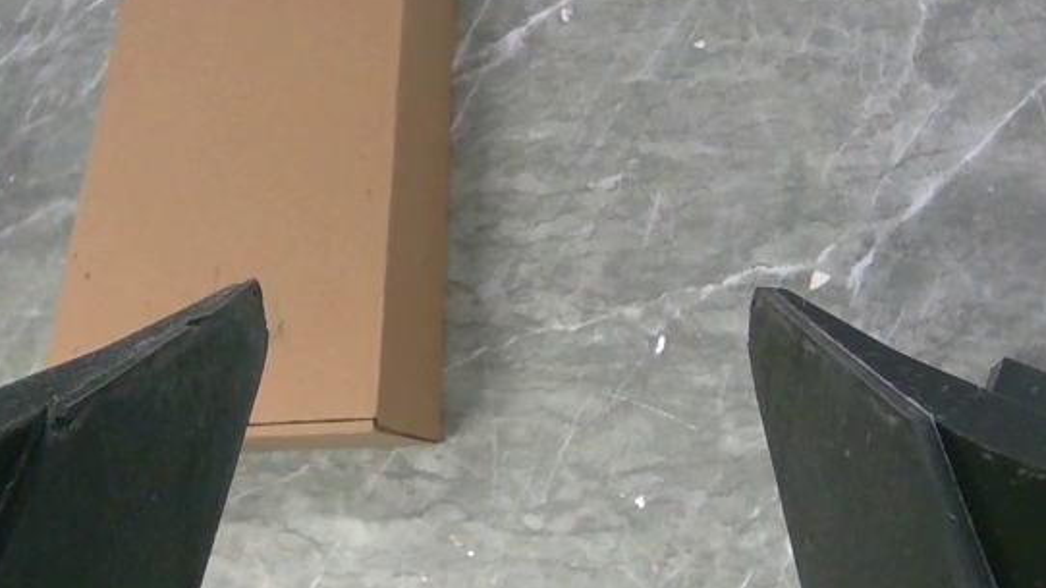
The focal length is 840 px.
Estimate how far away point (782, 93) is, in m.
0.402
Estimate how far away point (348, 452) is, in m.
0.404
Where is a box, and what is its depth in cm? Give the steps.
Location: (271, 135)
Edge pixels: (86, 171), (447, 184)
Size in the image = sqrt((447 - 86)^2 + (184 - 171)^2) = 361 px
Physical size: about 19.2 cm
Depth = focal length * physical size / size in the image = 840 * 19.2 / 361 = 44.7 cm
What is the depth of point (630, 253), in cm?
39.7
